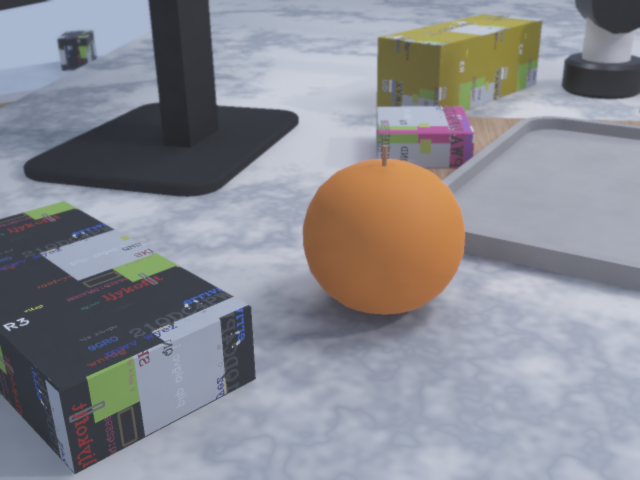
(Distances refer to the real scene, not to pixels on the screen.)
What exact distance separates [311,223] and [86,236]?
0.119 meters

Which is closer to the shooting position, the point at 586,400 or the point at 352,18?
the point at 586,400

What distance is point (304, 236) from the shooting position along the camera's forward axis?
0.370m

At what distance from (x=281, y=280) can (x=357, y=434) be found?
13.9 centimetres

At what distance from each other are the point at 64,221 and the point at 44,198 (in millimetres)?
155

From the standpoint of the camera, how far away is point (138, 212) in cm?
51.7

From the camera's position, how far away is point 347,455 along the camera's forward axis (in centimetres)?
28.7

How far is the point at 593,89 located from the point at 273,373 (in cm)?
57.7

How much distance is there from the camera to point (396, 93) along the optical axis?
2.397 feet

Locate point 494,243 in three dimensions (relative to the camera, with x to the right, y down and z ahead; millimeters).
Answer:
(102, 2, 434)

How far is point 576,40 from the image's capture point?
109.6 centimetres

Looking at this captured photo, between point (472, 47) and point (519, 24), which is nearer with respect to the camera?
point (472, 47)

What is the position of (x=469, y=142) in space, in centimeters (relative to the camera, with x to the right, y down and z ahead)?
(11.5, -7.5, 57.5)

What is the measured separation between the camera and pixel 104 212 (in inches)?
20.39

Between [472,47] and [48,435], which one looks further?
[472,47]

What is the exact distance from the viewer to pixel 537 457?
11.20 inches

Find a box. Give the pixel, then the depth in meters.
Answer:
(425, 135), 0.575 meters

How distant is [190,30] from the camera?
1.949 feet
